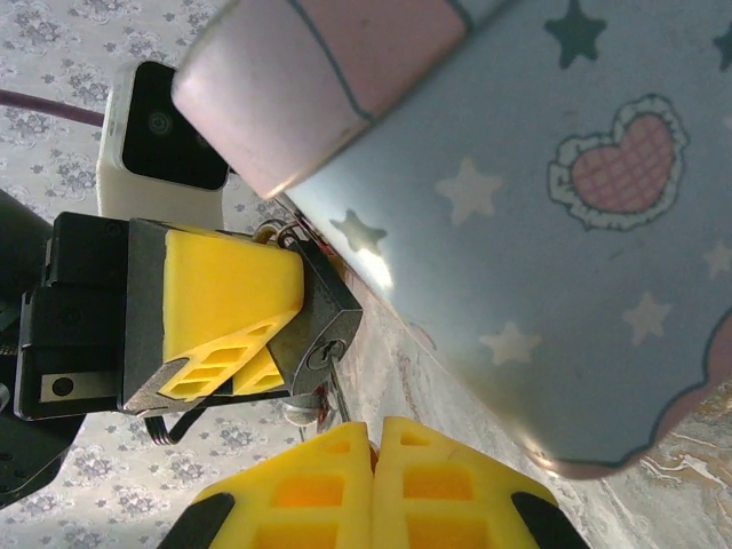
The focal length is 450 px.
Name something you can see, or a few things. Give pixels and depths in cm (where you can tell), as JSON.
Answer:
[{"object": "key", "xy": [341, 395]}, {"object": "dark padlock", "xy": [326, 326], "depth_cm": 10.4}]

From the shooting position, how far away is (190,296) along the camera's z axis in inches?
4.31

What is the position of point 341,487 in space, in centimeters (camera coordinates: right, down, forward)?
(-0.4, 3.5, 7.2)

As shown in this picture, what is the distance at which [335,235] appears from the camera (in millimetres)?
66

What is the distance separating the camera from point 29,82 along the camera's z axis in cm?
56.4

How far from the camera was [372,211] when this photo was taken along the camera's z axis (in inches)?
2.37

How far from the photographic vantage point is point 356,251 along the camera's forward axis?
0.065 meters

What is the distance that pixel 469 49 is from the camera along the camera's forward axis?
0.169ft

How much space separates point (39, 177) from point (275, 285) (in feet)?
2.081

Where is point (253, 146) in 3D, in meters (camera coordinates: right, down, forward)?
(-0.016, -0.018, 0.062)

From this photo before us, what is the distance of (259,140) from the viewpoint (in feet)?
0.200

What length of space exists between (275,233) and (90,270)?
71mm

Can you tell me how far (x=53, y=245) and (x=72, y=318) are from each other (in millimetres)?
24

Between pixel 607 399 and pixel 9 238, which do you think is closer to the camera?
pixel 607 399

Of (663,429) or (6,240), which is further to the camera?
(6,240)

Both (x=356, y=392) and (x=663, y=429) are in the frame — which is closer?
(x=663, y=429)

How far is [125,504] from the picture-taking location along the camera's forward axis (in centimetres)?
65.5

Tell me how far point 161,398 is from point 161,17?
0.638 meters
